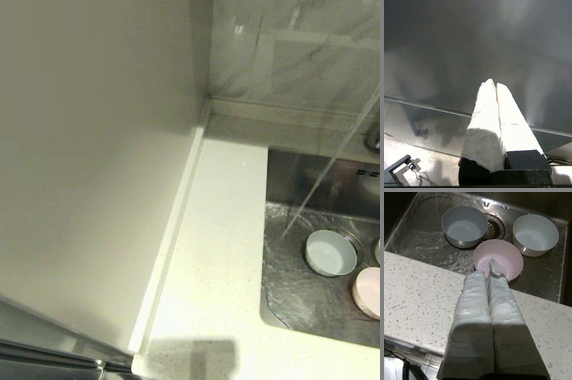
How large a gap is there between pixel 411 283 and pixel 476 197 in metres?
0.49

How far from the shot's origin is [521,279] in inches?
20.33

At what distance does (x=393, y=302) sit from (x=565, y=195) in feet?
1.79

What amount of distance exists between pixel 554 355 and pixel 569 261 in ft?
1.29

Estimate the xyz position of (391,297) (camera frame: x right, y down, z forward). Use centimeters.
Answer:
(-10.0, 1.4, 22.1)

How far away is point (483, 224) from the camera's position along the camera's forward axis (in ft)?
1.84

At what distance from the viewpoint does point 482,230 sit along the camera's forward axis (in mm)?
556

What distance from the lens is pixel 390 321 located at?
21.0 cm

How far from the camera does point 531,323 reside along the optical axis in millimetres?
230

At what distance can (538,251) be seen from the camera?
0.52m

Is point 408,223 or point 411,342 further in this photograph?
point 408,223

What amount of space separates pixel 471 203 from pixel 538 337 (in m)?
0.52

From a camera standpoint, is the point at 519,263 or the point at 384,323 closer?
the point at 384,323

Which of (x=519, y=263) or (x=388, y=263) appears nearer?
(x=388, y=263)

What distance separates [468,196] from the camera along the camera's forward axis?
630mm

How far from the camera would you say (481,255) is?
52.6 cm

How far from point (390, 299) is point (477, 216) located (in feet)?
1.37

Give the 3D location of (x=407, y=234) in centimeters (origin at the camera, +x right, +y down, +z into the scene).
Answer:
(-20.0, -14.6, 55.1)

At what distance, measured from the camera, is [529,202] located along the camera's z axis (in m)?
0.60

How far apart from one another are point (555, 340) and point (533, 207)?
0.49m

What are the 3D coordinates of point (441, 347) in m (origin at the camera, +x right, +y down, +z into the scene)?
(-0.039, 0.065, 0.204)
